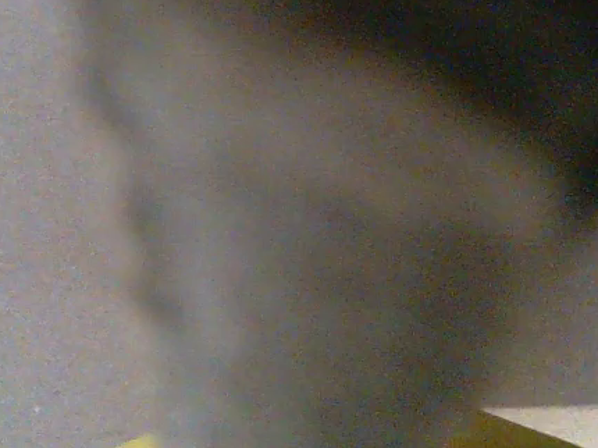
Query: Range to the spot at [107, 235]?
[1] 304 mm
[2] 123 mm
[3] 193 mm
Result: [2] 123 mm
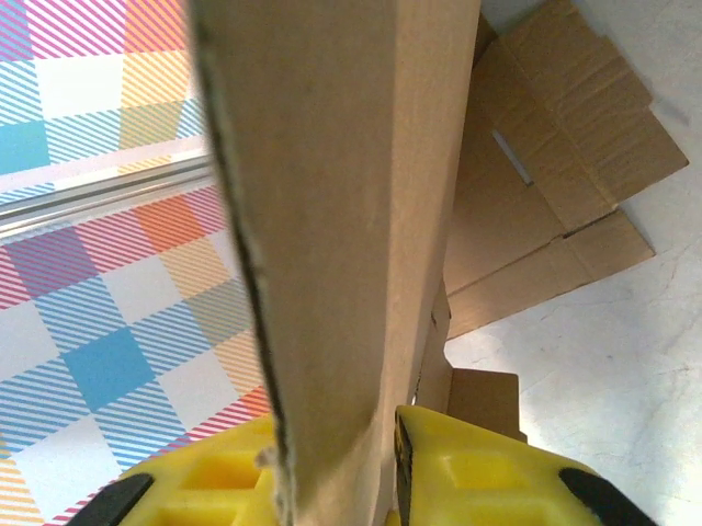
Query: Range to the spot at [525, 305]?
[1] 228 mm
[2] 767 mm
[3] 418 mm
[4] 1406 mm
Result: [3] 418 mm
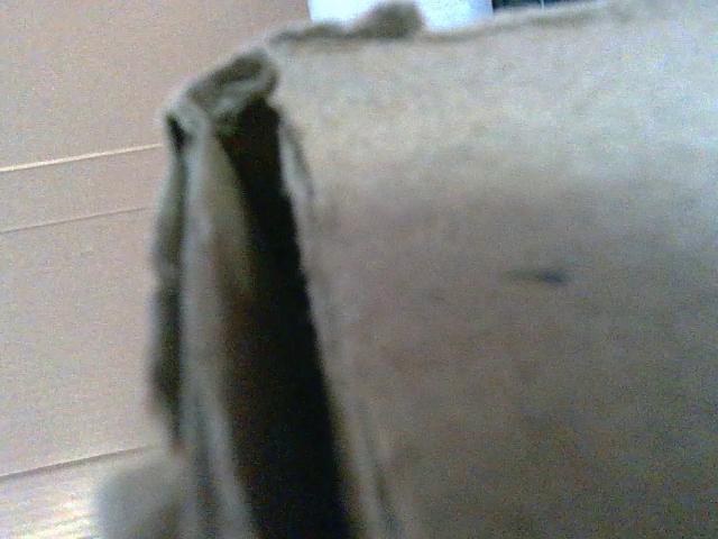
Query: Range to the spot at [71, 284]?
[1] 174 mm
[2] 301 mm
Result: [2] 301 mm
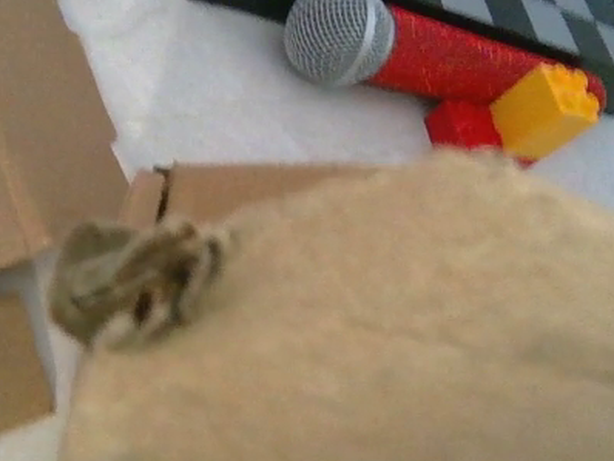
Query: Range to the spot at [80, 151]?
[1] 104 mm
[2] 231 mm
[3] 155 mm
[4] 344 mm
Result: [2] 231 mm
